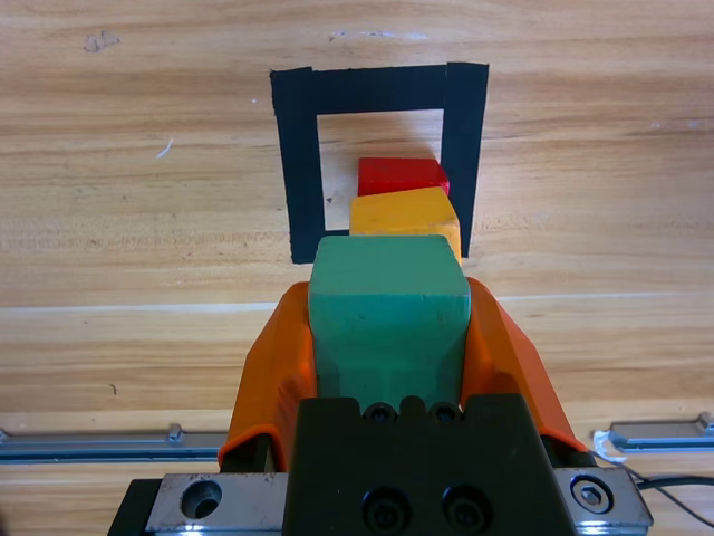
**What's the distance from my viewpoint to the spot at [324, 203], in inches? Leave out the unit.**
9.4

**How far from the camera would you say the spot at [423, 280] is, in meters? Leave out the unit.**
0.117

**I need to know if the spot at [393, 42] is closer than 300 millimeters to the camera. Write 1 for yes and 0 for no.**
1

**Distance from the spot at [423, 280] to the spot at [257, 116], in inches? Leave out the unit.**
5.6

